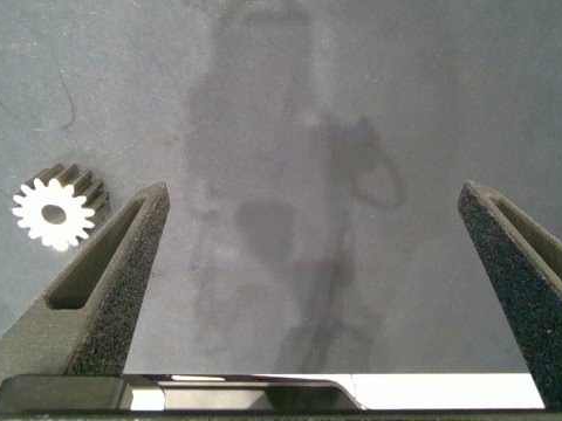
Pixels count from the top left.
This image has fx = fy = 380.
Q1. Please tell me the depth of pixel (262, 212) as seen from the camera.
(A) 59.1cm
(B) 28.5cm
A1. B

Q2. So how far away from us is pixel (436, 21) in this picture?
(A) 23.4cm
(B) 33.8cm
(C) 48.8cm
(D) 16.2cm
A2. A

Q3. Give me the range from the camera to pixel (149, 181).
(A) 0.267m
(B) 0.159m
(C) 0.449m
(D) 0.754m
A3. A

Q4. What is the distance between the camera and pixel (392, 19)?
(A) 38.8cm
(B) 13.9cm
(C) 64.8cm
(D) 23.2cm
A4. D

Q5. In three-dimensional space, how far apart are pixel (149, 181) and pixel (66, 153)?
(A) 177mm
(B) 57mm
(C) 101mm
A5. B

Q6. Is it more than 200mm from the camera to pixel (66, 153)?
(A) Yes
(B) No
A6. A

